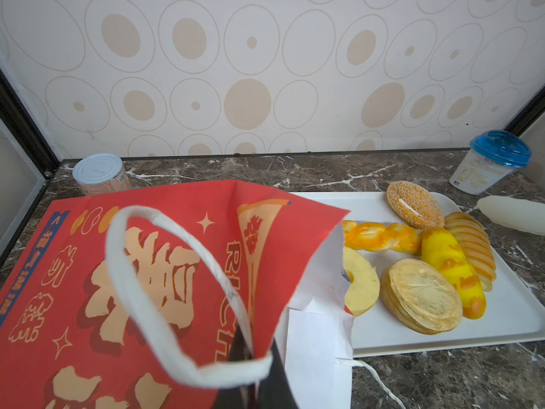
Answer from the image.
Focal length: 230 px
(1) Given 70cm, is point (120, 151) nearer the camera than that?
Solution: Yes
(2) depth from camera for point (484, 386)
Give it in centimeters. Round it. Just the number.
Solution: 31
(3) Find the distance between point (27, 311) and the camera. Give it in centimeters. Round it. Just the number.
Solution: 14
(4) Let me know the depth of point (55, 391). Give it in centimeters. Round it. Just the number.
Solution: 11
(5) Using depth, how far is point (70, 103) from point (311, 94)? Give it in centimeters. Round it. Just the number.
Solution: 49
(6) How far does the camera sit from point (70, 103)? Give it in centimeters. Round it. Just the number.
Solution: 41
